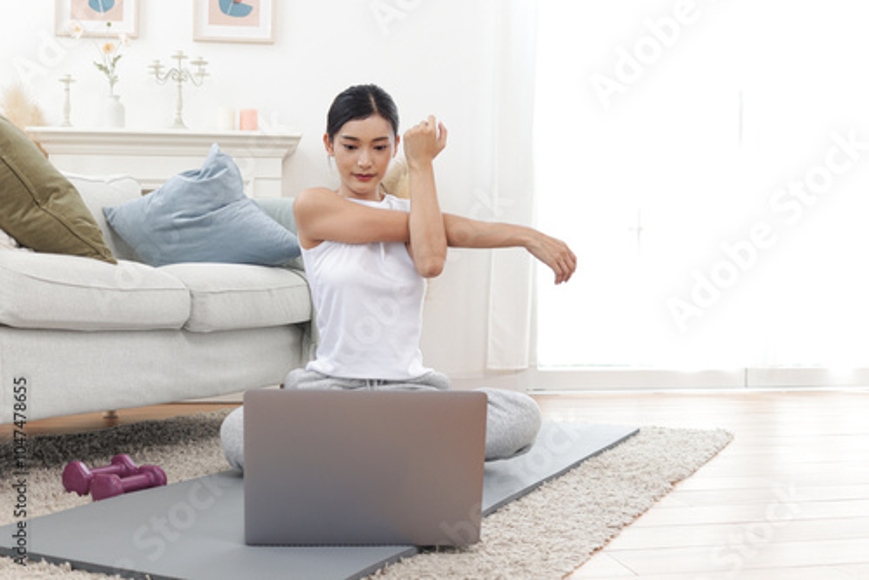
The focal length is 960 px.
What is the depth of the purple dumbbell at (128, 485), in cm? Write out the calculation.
Edges: (89, 489), (165, 473)
Real size ≈ 15.0 cm
Apparent size = sqrt((165 - 89)^2 + (489 - 473)^2) = 78 px
Distance from the camera = focal length * real size / apparent size = 960 * 15.0 / 78 = 184.6 cm
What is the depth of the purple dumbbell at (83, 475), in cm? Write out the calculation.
Edges: (61, 480), (137, 469)
Real size ≈ 14.8 cm
Apparent size = sqrt((137 - 61)^2 + (480 - 469)^2) = 77 px
Distance from the camera = focal length * real size / apparent size = 960 * 14.8 / 77 = 184.5 cm
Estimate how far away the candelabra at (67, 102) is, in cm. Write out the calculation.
Edges: (66, 74), (69, 127)
Real size ≈ 20.7 cm
Apparent size = sqrt((69 - 66)^2 + (127 - 74)^2) = 53 px
Distance from the camera = focal length * real size / apparent size = 960 * 20.7 / 53 = 374.9 cm
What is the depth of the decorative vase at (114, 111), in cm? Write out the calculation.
Edges: (114, 94), (114, 128)
Real size ≈ 13.2 cm
Apparent size = 128 - 94 = 34 px
Distance from the camera = focal length * real size / apparent size = 960 * 13.2 / 34 = 372.7 cm
